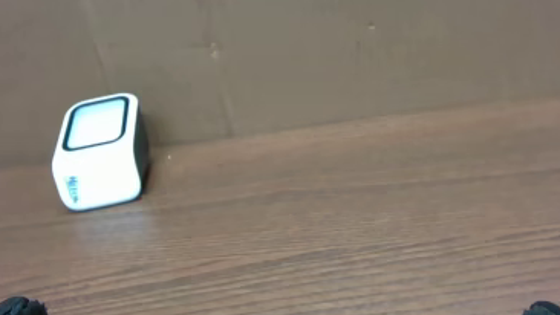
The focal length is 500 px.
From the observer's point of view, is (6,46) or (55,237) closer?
(55,237)

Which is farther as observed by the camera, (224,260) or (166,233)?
(166,233)

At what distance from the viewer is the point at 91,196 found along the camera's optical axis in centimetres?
53.7

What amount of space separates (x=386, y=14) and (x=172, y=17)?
255 mm

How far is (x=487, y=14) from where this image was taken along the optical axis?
0.555m

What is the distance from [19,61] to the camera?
646 mm

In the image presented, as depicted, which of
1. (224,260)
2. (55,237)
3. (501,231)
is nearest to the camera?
(501,231)

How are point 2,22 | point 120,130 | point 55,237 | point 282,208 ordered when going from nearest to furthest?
1. point 282,208
2. point 55,237
3. point 120,130
4. point 2,22

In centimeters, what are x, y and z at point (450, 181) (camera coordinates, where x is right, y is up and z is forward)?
(15.9, -2.2, 46.0)

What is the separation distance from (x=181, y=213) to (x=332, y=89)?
0.244 m

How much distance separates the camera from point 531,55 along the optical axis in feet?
1.869

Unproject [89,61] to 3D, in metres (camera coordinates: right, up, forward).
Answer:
(-0.244, 0.123, 0.635)

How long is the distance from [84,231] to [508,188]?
0.407 m

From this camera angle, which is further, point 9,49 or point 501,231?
point 9,49

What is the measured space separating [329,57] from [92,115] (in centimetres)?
28.7

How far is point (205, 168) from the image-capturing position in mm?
583

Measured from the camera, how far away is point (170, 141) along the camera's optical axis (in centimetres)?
67.3

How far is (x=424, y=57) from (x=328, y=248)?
11.57 inches

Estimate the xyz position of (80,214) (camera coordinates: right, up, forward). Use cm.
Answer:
(-21.6, -6.2, 54.1)

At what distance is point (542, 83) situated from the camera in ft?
1.913

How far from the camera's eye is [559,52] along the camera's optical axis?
1.852 feet

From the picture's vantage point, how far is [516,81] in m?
0.585

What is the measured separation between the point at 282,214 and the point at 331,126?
194mm
